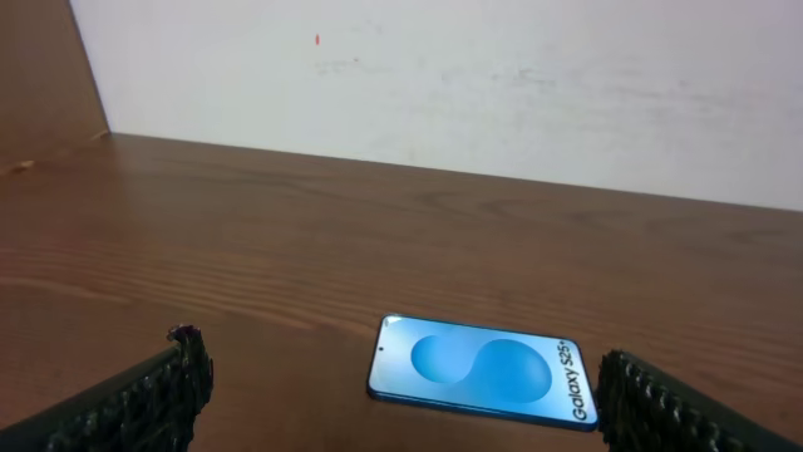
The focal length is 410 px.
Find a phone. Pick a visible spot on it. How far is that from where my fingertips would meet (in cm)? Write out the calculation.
Where the fingertips would meet: pixel (400, 371), depth ≈ 9.5 cm
Phone: pixel (447, 365), depth ≈ 29.4 cm
Forward = object depth − fingertip depth = 29.4 − 9.5 = 19.9 cm
Right of the fingertips ≈ 3.2 cm
Down from the fingertips ≈ 6.7 cm
Total distance = √(forward² + right² + down²) = √(19.9² + 3.2² + 6.7²) = 21.2 cm
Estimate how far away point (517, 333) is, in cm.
32.5
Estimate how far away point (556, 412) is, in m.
0.27
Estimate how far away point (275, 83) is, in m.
0.59
